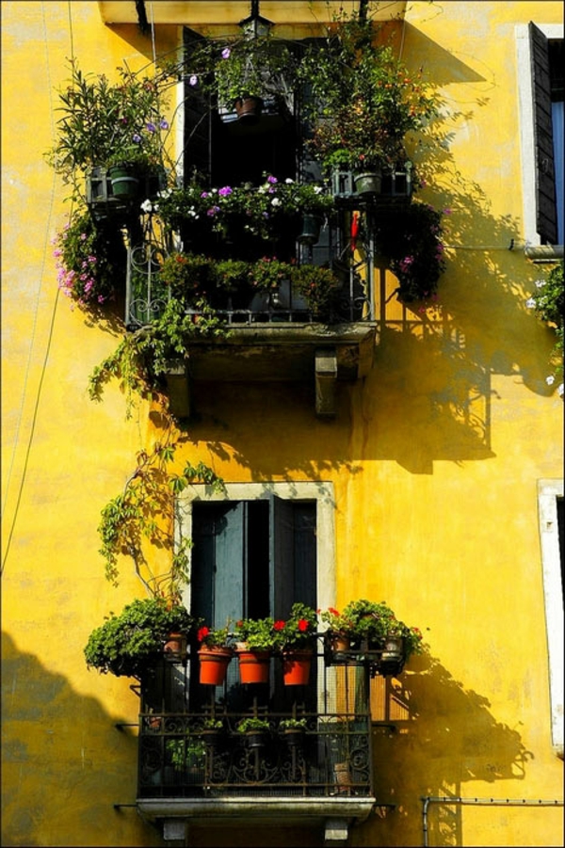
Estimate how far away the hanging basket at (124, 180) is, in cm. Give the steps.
Edges: (125, 163), (125, 201)
Actual size ~ 28.5 cm
Size in pixels = 201 - 163 = 38 px
Focal length ~ 1580 px
Depth = focal length * actual size / size in pixels = 1580 * 28.5 / 38 = 1185.0 cm
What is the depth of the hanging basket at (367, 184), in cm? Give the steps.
Edges: (354, 183), (381, 183)
Actual size ~ 20.1 cm
Size in pixels = 381 - 354 = 27 px
Depth = focal length * actual size / size in pixels = 1580 * 20.1 / 27 = 1176.2 cm
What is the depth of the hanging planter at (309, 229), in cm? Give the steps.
Edges: (312, 213), (308, 245)
Actual size ~ 24.0 cm
Size in pixels = sqrt((312 - 308)**2 + (245 - 213)**2) = 32 px
Depth = focal length * actual size / size in pixels = 1580 * 24.0 / 32 = 1185.0 cm
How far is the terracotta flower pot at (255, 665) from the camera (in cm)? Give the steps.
Edges: (250, 649), (250, 685)
Actual size ~ 24.6 cm
Size in pixels = 685 - 649 = 36 px
Depth = focal length * actual size / size in pixels = 1580 * 24.6 / 36 = 1079.7 cm
